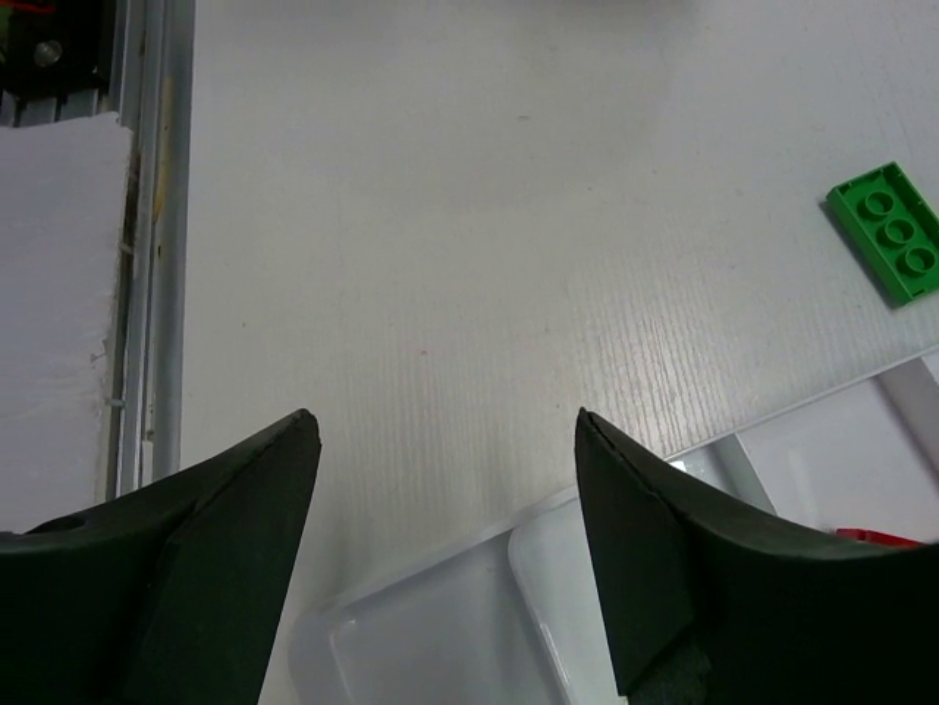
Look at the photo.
**Question:** To grab the small green lego, do I steer left or right? Format: JSON
**Answer:** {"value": "right"}

